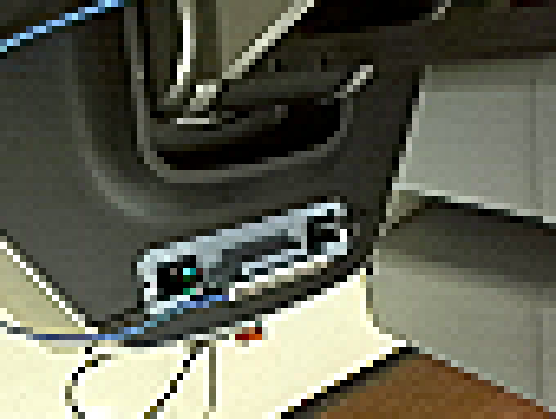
<question>What depth would a depth sensor at the camera report for the spot at pixel (88, 88)?
(1) 0.28 meters (2) 0.40 meters</question>
<answer>2</answer>
<question>Compute the norm of the vector from the spot at pixel (173, 199) to the spot at pixel (219, 55).
(1) 0.23 meters (2) 0.13 meters (3) 0.08 meters (4) 0.04 meters</question>
<answer>2</answer>
<question>Need depth of the spot at pixel (94, 160) from the camera.
(1) 0.80 meters (2) 0.41 meters (3) 1.54 meters (4) 0.21 meters</question>
<answer>2</answer>
<question>Compute the depth of the spot at pixel (369, 212) in camera coordinates.
(1) 0.33 meters (2) 0.61 meters</question>
<answer>2</answer>
<question>Is the spot at pixel (219, 55) further back in the scene than the spot at pixel (493, 199)?
(1) Yes (2) No</question>
<answer>2</answer>
<question>Given 0.31 meters, is the spot at pixel (173, 199) nearer the camera than that?
(1) Yes (2) No</question>
<answer>2</answer>
<question>What's the distance to the spot at pixel (206, 173) from the camera position?
(1) 0.74 meters (2) 0.27 meters (3) 1.21 meters (4) 0.45 meters</question>
<answer>4</answer>
